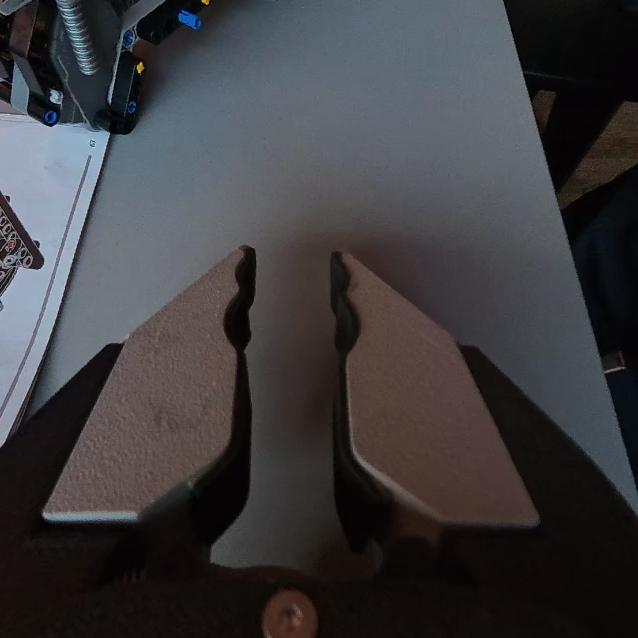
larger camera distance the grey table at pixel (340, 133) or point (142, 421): The grey table at pixel (340, 133).
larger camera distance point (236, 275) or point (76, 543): Point (236, 275).
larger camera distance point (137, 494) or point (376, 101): Point (376, 101).
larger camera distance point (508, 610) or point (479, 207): Point (479, 207).
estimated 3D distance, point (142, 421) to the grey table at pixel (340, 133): 164 mm.
